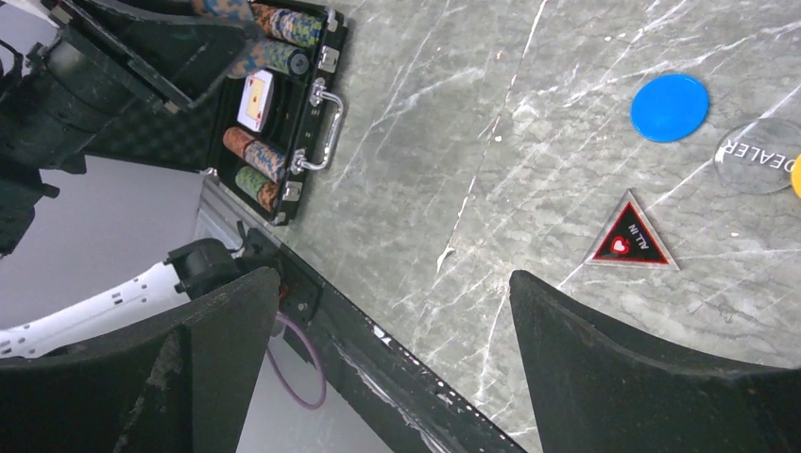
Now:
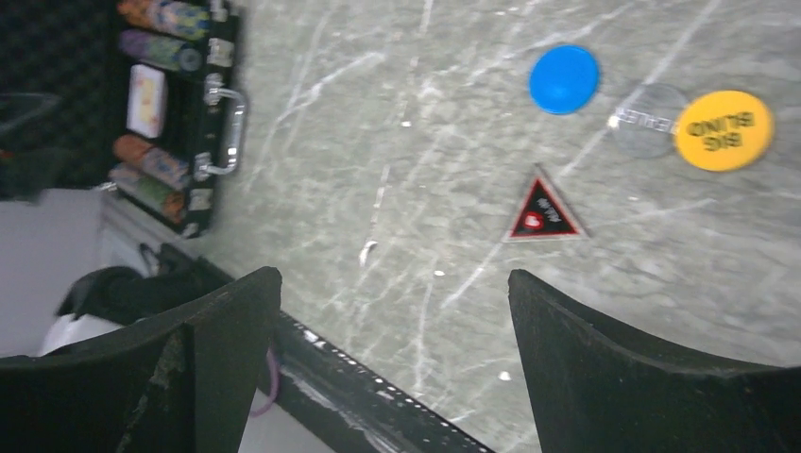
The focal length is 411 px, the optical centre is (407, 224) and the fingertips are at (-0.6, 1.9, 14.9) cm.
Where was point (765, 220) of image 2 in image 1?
out of view
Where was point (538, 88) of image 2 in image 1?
[640, 114]
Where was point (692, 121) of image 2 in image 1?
out of view
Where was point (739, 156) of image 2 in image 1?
out of view
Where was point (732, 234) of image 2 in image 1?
out of view
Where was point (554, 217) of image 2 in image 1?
[642, 244]
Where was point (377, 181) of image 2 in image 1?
[462, 191]
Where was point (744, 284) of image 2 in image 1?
out of view
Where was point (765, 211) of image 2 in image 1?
out of view
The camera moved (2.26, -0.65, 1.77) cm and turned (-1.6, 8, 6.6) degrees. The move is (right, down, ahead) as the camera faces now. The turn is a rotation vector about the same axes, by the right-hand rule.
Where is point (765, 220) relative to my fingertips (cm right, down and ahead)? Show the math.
Match in image 1: out of view, so can't triangulate
Depth by eye: about 25.7 cm
Right of the camera: about 22.7 cm
Down from the camera: about -0.3 cm
From the fingertips = (right, down, depth) - fingertips = (22.7, -0.3, 25.7) - (-0.6, 1.9, 14.9) = (23.3, -2.2, 10.8) cm
Would closing now pinch that exact spot? no
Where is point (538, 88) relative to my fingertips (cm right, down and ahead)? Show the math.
Match in image 1: (640, 114)
Lens distortion: small, but there's too little parallax to triangulate reliably
Depth by eye: about 31.7 cm
Right of the camera = (x - centre x) * depth / focal length = (538 - 407) * 31.7 / 411 = 10.1 cm
Down from the camera = (y - centre y) * depth / focal length = (88 - 224) * 31.7 / 411 = -10.5 cm
From the fingertips = (right, down, depth) - fingertips = (10.1, -10.5, 31.7) - (-0.6, 1.9, 14.9) = (10.7, -12.4, 16.8) cm
Would closing now pinch that exact spot? no
